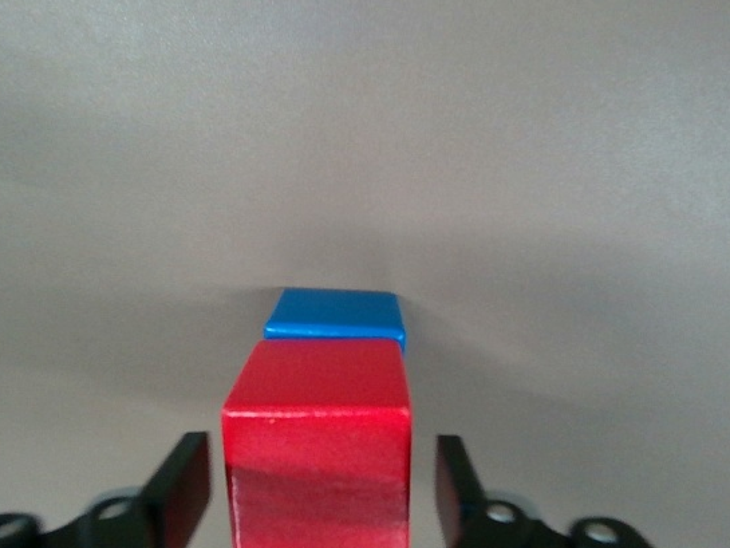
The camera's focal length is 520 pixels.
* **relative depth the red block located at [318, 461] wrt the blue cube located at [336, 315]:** -5.9 centimeters
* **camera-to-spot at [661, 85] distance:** 20.8 centimeters
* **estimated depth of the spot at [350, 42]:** 20.3 centimeters
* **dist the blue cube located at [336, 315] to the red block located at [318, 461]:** 6.8 centimeters
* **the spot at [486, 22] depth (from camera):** 20.2 centimeters
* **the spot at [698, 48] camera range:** 20.5 centimeters
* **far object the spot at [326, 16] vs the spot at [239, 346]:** the spot at [239, 346]
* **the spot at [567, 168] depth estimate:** 21.5 centimeters
